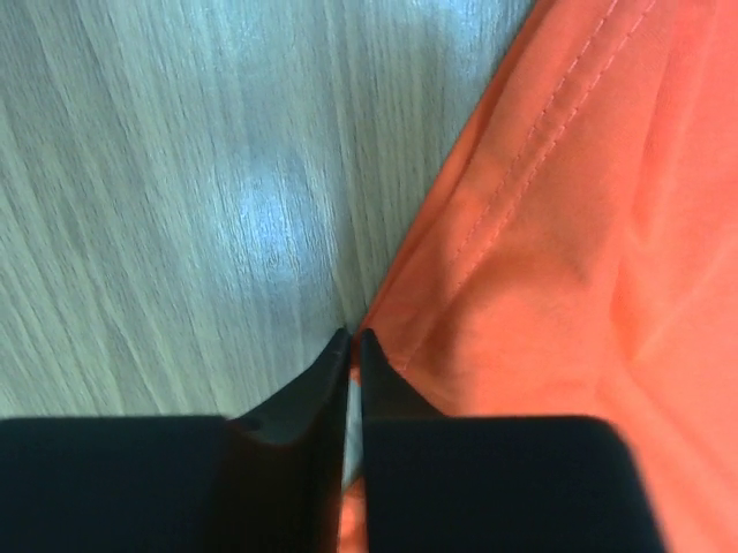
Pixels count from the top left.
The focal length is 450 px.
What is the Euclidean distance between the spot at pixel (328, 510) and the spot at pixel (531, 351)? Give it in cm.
9.4 cm
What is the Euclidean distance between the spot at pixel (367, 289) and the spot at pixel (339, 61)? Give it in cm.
6.6 cm
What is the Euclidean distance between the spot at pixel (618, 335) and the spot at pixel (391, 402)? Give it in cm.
9.8 cm
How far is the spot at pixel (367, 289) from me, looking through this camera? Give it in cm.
14.4 cm
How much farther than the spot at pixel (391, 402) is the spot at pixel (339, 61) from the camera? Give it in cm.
3.0 cm
